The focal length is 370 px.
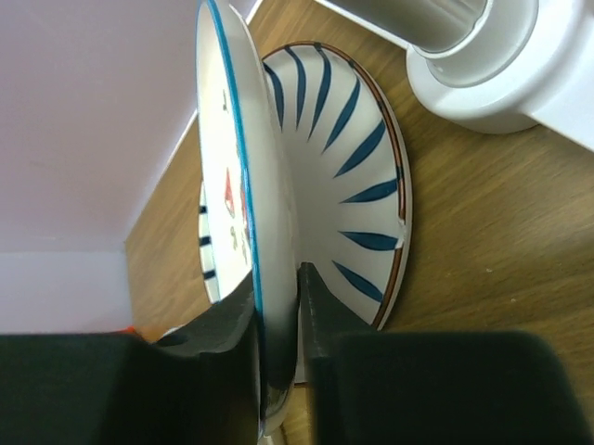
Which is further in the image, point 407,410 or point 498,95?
point 498,95

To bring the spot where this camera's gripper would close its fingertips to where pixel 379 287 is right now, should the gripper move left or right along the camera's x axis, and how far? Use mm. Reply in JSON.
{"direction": "right", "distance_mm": 42}

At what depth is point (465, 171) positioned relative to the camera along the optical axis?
0.487 ft

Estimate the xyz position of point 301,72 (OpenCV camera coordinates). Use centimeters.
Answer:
(0.1, -8.8, 21.1)

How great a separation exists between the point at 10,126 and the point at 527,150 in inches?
16.17

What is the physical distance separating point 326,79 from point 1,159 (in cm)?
36.2

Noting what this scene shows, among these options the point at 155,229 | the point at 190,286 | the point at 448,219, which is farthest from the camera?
the point at 155,229

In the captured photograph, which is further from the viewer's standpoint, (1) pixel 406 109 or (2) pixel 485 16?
(1) pixel 406 109

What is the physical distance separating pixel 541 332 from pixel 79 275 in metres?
0.615

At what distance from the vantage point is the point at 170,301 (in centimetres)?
40.7

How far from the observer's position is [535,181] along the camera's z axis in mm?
129

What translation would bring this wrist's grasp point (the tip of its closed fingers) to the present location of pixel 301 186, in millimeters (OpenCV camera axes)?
(7, -42, 64)

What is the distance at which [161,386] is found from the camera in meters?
0.043

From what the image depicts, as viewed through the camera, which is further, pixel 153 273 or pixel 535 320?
pixel 153 273

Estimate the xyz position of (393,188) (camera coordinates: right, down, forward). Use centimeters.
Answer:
(4.1, -1.6, 15.9)

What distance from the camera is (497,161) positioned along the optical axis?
5.47 inches

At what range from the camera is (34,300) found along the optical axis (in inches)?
20.31

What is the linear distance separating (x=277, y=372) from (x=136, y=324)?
19.04 inches

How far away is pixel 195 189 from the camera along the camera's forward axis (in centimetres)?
36.3

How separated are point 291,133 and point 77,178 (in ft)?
1.072

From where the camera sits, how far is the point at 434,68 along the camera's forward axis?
0.399 feet

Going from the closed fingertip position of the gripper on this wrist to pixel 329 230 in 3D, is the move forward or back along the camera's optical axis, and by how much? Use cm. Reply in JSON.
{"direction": "forward", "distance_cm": 4.6}

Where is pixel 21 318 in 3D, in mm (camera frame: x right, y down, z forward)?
(-384, 130, 497)

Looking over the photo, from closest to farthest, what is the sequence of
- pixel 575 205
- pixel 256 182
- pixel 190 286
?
1. pixel 256 182
2. pixel 575 205
3. pixel 190 286

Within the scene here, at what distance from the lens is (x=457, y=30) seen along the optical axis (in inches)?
3.92

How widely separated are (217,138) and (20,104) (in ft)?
0.739

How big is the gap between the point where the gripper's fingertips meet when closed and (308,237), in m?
0.060
